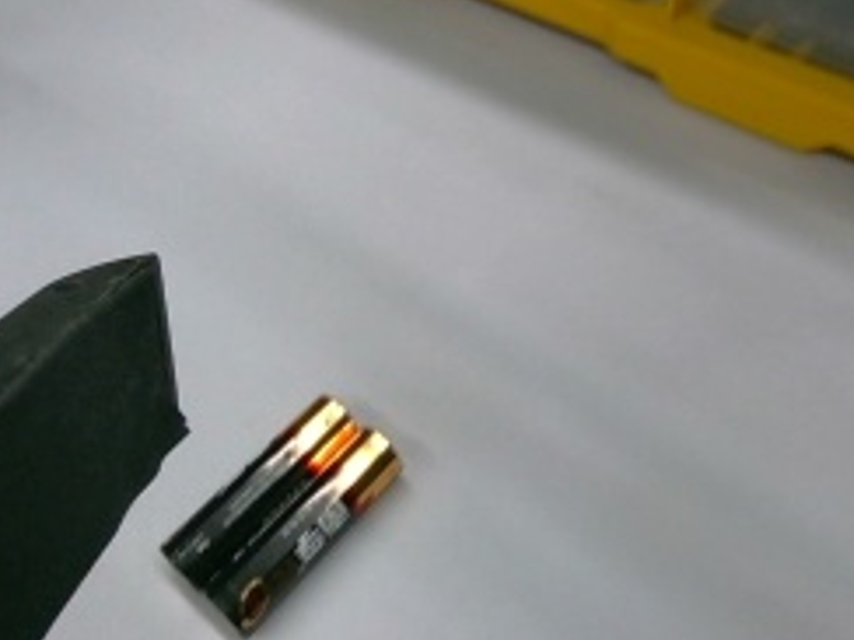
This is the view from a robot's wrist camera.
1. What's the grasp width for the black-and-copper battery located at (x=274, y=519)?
approx. 1.0 in
